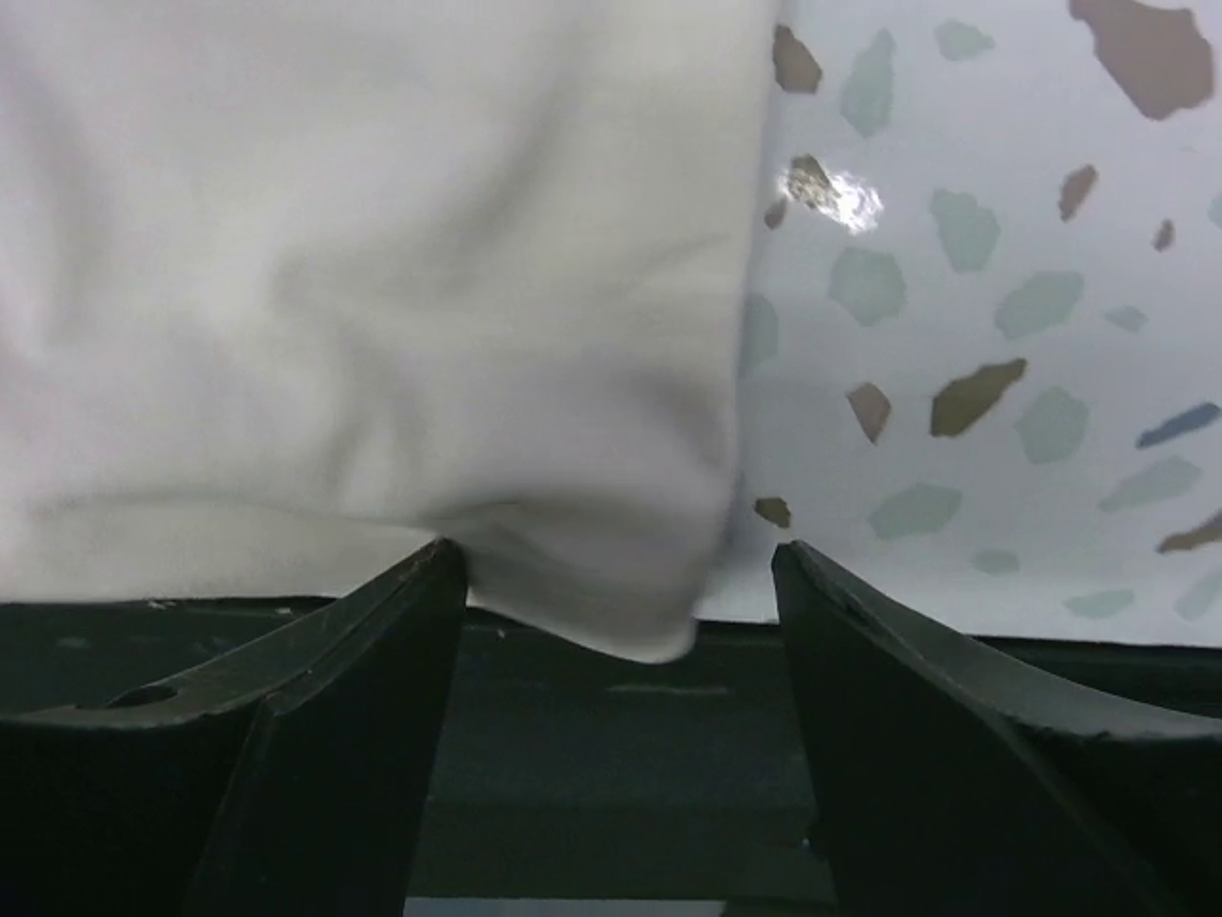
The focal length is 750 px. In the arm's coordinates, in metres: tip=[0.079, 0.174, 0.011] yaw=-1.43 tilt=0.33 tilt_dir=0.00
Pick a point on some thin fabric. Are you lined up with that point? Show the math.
Thin fabric: pixel (371, 276)
Going straight down, the gripper lands at: (618, 551)
Error right in the image ≈ -0.039 m
Error up in the image ≈ 0.057 m
Image right, in the arm's axes = (cos(yaw), sin(yaw)) = (cos(-1.43), sin(-1.43)) = (0.140, -0.990)
Image up, in the arm's axes = (-sin(yaw), cos(yaw)) = (0.990, 0.140)
Move = error right * image right + error up * image up = -0.039 * (0.140, -0.990) + 0.057 * (0.990, 0.140) = (0.051, 0.047) m
Goal = tip + move = (0.079, 0.174) + (0.051, 0.047) = (0.130, 0.221) m
Distance to move = sqrt(0.051^2 + 0.047^2) = 0.069 m
Lined up (within 0.02 m)? 0.069 >= 0.02, so no
